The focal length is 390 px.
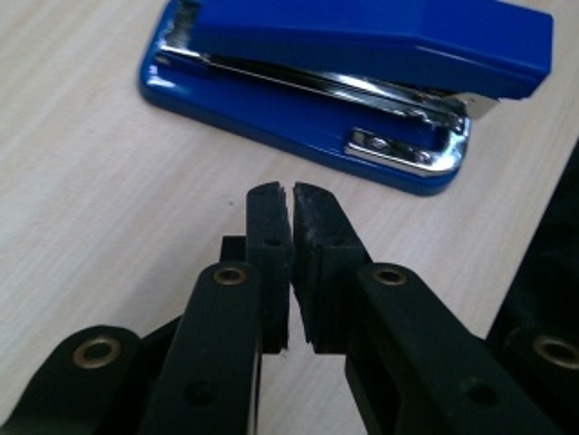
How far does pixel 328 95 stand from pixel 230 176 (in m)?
0.049

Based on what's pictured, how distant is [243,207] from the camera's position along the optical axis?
0.150 metres

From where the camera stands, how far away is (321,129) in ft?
0.510

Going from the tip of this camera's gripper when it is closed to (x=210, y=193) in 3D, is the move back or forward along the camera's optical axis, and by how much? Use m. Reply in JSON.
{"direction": "forward", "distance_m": 0.037}

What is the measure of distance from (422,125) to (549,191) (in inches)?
2.65

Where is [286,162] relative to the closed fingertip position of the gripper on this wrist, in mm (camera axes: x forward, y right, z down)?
(46, -3, -24)

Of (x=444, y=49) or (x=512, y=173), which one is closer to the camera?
(x=444, y=49)

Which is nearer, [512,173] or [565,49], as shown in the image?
[512,173]

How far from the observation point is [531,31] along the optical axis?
119 mm

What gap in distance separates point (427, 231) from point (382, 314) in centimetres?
10.6

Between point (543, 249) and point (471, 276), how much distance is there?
0.066 m

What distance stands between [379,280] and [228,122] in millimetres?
100

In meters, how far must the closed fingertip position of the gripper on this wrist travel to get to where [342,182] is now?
0.055

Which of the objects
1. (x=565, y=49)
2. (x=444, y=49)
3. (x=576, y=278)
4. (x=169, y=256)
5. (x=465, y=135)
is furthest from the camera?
(x=565, y=49)

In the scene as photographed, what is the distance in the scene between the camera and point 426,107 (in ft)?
0.507

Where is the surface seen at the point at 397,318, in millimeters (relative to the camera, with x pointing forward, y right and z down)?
(65, 17, 16)

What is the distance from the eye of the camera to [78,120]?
14.6 centimetres

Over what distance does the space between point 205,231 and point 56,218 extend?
0.174ft

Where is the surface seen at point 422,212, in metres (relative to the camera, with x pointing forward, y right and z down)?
(0.165, 0.054, -0.002)

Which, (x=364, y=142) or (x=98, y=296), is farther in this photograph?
(x=364, y=142)

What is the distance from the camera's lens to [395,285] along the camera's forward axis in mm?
73

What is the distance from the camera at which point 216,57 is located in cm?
14.6

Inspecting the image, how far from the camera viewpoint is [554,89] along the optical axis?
19.6cm

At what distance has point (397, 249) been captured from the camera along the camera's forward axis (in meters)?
0.158

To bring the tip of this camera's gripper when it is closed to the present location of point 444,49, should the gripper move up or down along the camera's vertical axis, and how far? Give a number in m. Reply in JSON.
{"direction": "up", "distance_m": 0.050}

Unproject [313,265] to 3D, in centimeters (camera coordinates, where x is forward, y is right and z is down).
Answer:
(8.1, 0.5, 1.0)

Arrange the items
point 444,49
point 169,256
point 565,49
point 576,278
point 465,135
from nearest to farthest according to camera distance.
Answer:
point 444,49
point 169,256
point 465,135
point 576,278
point 565,49
